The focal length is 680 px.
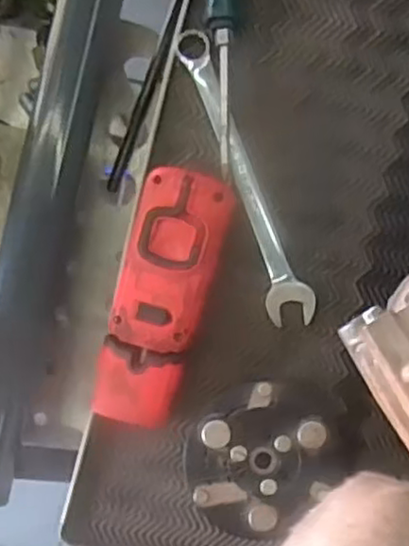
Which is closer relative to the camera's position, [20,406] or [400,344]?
[400,344]

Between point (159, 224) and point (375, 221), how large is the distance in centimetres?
14.5

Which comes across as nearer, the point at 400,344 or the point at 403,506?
the point at 403,506

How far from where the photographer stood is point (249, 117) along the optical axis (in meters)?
0.458

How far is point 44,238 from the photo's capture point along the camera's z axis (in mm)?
503

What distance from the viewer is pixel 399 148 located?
0.459m

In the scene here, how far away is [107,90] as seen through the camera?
1.804 feet

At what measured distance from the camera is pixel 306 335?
0.451 m

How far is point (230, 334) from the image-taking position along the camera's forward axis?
0.445 metres

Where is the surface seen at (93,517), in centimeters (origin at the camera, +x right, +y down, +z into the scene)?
(-7.4, 16.2, 44.4)

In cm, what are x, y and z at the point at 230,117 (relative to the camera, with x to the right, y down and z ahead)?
(1.8, -9.9, 45.9)

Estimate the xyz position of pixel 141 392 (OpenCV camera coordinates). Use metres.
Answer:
(-0.039, 0.075, 0.423)

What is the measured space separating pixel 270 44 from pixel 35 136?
0.169 metres

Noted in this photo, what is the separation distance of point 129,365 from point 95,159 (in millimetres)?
197

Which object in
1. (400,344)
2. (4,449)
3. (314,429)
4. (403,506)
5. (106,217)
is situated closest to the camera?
(403,506)

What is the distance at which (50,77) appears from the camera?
19.52 inches

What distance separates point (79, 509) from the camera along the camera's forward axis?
0.449m

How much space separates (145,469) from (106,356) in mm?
82

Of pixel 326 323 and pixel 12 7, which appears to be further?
pixel 12 7

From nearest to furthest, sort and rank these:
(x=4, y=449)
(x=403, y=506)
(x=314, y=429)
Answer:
1. (x=403, y=506)
2. (x=314, y=429)
3. (x=4, y=449)

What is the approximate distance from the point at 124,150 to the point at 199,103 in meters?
0.106

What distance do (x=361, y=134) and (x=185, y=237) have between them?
0.137 meters

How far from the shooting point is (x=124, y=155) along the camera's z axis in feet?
1.812
